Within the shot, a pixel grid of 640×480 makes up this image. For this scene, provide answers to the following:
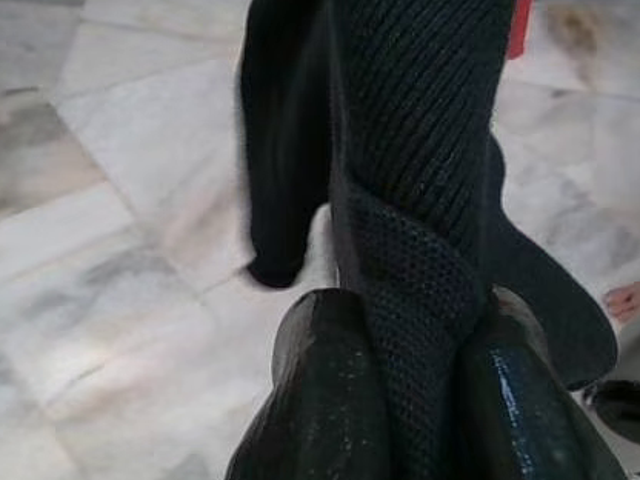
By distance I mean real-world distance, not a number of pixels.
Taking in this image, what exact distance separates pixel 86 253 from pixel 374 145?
3.356 feet

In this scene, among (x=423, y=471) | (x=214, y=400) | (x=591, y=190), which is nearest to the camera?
(x=423, y=471)

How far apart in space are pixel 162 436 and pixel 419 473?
86.7 centimetres

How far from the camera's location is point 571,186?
42.87 inches

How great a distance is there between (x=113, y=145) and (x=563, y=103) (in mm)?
852

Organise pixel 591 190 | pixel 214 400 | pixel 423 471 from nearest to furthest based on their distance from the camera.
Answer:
1. pixel 423 471
2. pixel 214 400
3. pixel 591 190

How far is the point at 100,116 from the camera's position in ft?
3.879

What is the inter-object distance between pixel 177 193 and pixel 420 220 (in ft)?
3.418

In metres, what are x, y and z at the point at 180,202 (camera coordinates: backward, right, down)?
(-1.069, -0.234, -0.063)

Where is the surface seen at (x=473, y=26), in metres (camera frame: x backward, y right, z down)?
(-0.073, 0.018, -0.025)

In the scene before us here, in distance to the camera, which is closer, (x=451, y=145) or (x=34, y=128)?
(x=451, y=145)

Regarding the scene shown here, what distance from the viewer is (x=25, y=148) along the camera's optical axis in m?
1.146

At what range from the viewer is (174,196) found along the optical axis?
1.077m

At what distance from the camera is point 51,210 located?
1.071 m

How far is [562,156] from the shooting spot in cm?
112.8

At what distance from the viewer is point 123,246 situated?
1.026 m

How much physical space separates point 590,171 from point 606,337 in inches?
40.72

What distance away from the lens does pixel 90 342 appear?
0.939 meters

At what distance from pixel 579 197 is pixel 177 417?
0.762m

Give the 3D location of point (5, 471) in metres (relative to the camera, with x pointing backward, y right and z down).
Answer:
(-0.841, -0.425, 0.314)

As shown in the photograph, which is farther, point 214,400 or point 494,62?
point 214,400

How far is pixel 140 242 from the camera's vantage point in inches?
40.50

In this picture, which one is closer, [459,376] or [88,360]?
[459,376]
